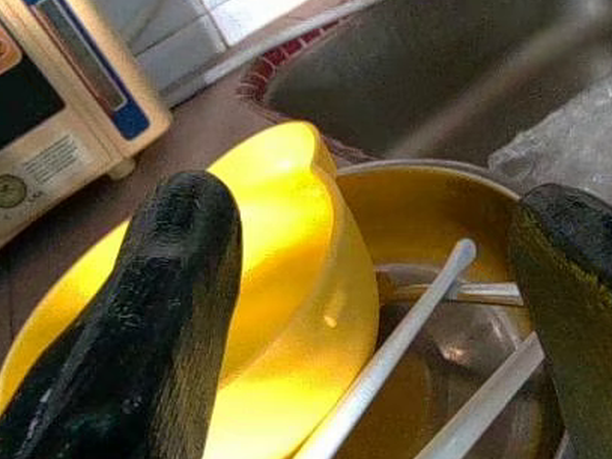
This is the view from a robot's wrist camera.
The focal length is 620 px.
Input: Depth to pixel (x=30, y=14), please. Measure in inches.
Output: Estimated at 12.1 in.
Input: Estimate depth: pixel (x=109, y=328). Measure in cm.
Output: That's 6.7 cm.
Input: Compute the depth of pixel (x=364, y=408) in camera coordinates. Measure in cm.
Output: Around 14.0 cm.
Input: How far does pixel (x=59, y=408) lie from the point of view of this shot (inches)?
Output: Depth: 2.4 in.
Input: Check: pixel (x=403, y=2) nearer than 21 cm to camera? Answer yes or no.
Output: no
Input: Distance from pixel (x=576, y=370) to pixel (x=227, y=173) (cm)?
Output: Estimated: 15.4 cm.
